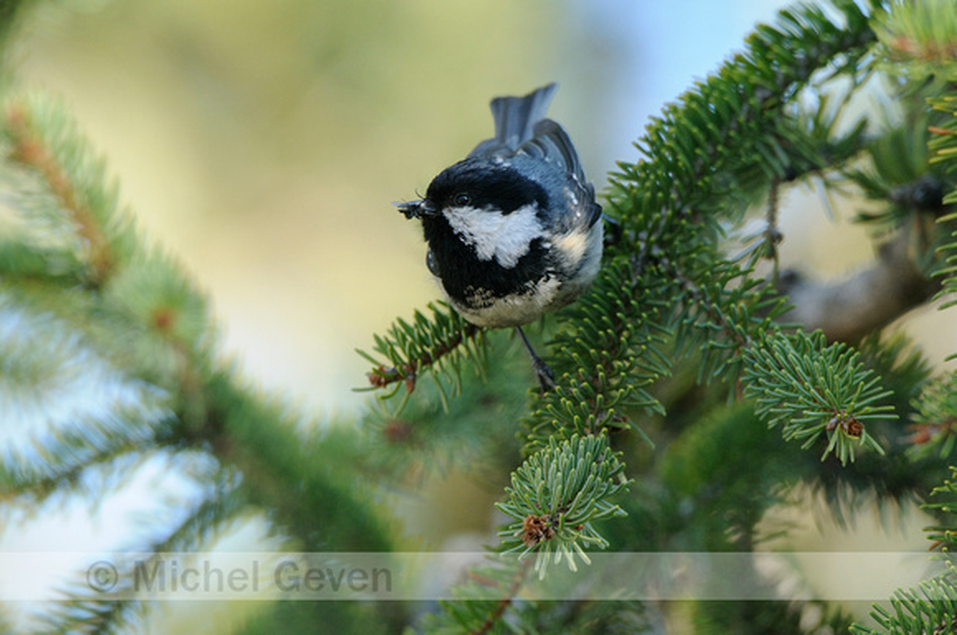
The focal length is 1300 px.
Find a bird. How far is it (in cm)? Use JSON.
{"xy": [512, 225], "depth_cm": 33.6}
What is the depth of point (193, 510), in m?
0.325
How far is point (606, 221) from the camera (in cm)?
34.0
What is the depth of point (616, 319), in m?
0.303
